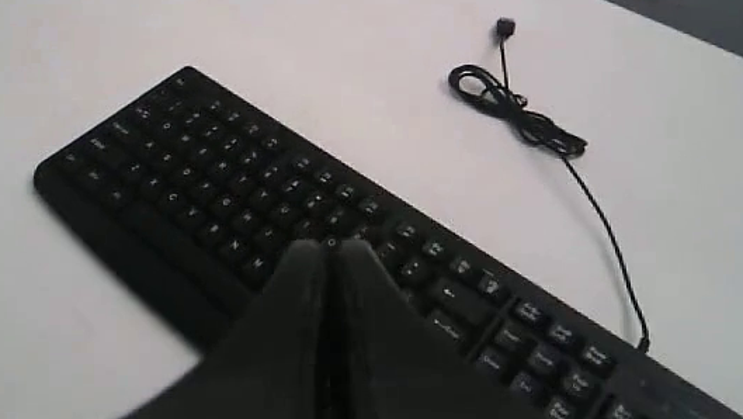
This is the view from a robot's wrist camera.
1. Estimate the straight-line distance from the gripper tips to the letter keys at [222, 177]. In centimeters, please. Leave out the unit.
33.0
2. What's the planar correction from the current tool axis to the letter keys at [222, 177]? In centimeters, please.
left: 5.9 and down: 10.8
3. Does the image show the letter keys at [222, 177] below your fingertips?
no
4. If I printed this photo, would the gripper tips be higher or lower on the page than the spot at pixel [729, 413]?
higher
